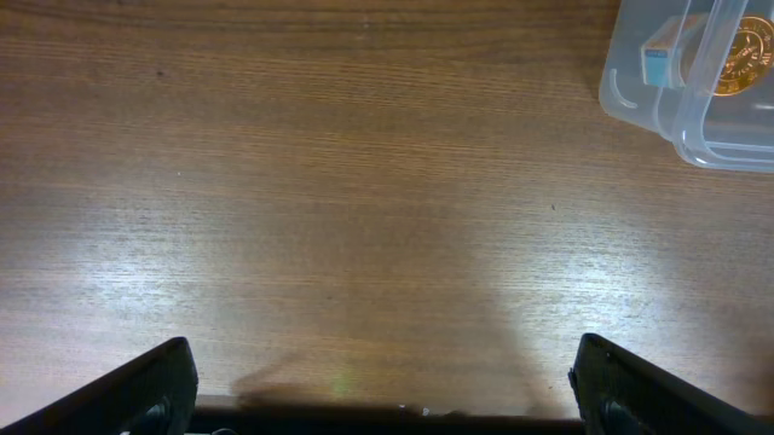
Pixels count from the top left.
Depth-wise, along the approach, the container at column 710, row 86 lies in front of the fingers by 10 centimetres.
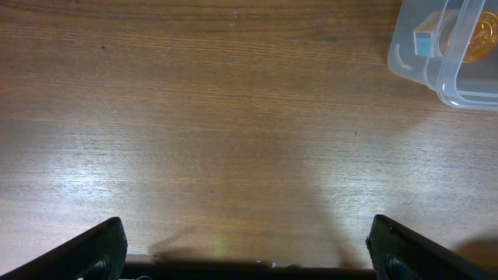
Depth-wise, along the approach, the container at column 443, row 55 lies in front of the fingers by 10 centimetres.
